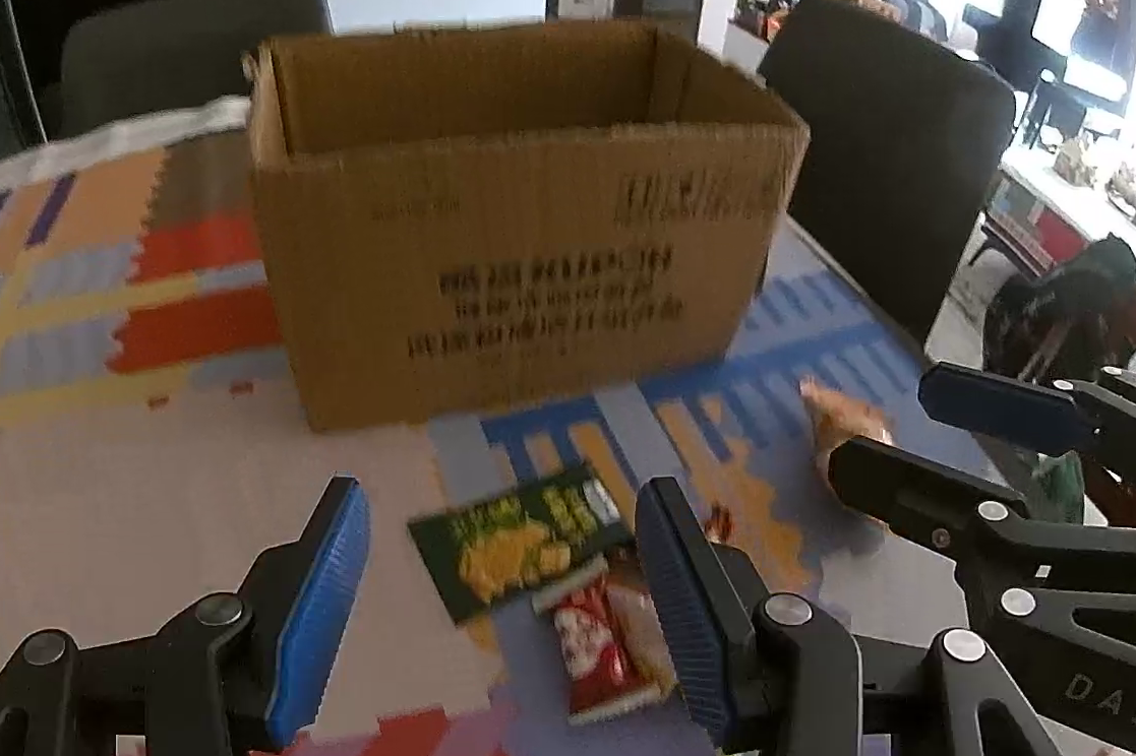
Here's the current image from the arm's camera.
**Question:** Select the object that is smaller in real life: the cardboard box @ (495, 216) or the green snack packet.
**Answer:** the green snack packet

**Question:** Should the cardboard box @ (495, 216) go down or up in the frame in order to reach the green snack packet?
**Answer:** down

